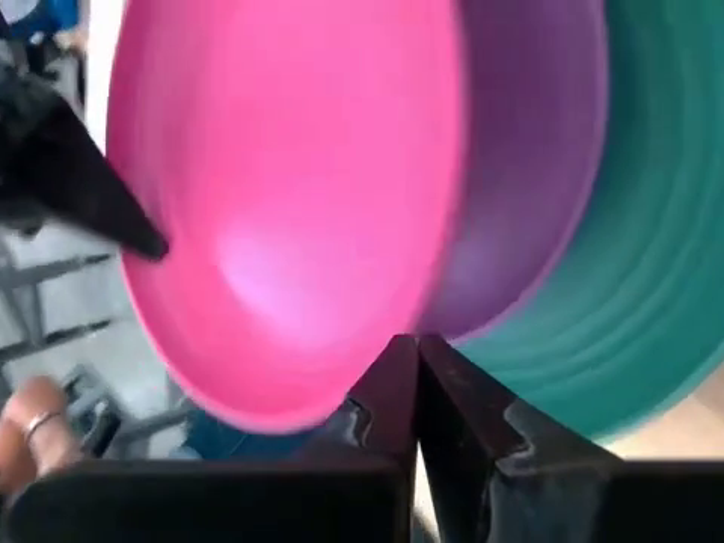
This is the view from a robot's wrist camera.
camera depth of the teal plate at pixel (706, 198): 15.2 cm
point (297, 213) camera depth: 18.5 cm
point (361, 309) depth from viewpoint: 15.7 cm
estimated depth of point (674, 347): 16.8 cm
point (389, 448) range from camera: 5.8 cm
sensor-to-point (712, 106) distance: 14.4 cm
